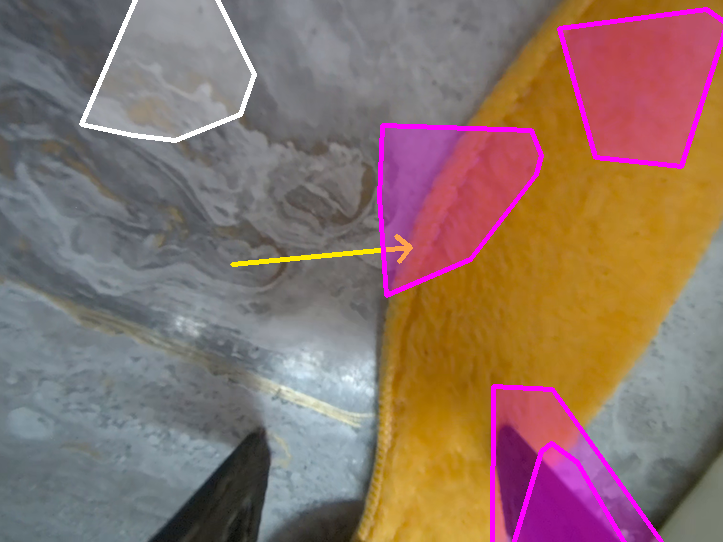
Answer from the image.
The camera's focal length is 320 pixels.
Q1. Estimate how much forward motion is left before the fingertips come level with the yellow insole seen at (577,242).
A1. 0.4 in

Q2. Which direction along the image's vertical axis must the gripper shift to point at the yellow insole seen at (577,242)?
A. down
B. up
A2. B.

